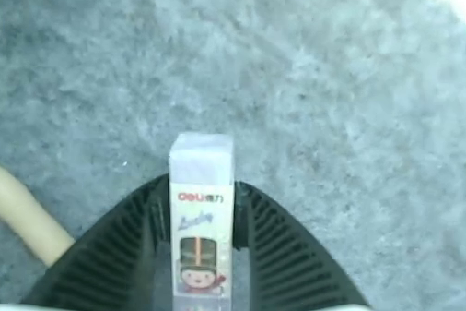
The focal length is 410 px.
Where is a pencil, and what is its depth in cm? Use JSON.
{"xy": [17, 208], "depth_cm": 12.5}
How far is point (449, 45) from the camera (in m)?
0.129
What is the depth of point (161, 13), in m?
0.123
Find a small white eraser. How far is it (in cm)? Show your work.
Location: (201, 214)
Opposite edges: (170, 233), (232, 233)
Apparent size = 232 - 170 = 62 px
Actual size ≈ 1.7 cm
Depth = focal length · actual size / apparent size = 410 · 1.7 / 62 = 11.2 cm
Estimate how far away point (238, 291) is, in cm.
13.5
